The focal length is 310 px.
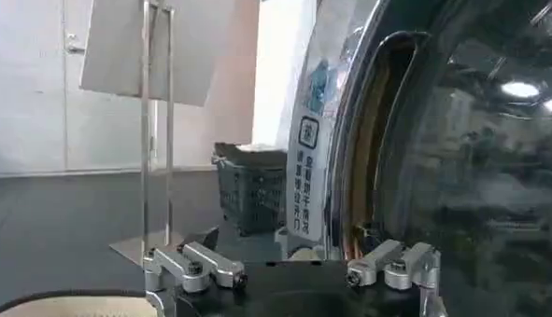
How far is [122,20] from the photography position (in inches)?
46.05

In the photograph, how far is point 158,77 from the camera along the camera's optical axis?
4.463 feet

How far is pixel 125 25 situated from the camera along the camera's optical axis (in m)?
1.185

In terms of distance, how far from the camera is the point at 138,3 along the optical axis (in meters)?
1.188

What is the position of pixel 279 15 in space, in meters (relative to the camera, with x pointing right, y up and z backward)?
(0.023, 0.908, -1.963)

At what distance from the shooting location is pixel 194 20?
1380mm

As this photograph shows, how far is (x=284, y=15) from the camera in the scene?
1913mm

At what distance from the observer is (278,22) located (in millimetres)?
1981

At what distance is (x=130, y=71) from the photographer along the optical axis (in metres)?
1.264

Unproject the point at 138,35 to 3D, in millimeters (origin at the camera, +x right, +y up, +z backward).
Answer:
(-553, 493, -1235)

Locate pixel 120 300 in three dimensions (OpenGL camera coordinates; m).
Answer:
(-0.309, -0.283, -0.606)

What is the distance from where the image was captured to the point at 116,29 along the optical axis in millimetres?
1166
